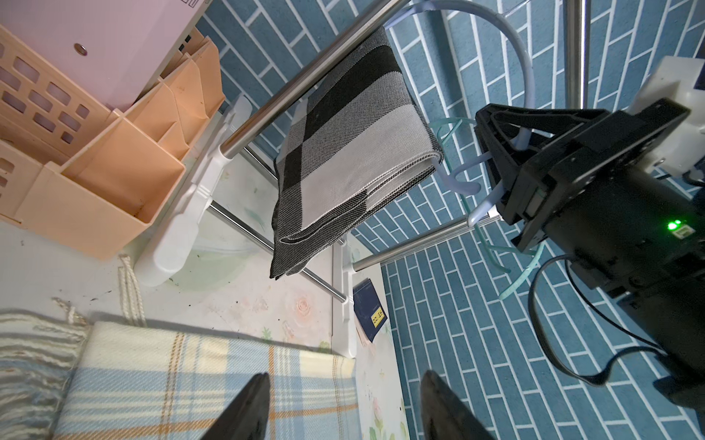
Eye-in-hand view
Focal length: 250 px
The move that takes the tool tip to the plaid cloth seen at <361, 147>, in its own frame, is 1.8 centimetres to the right, 4.7 centimetres up and 21.7 centimetres forward.
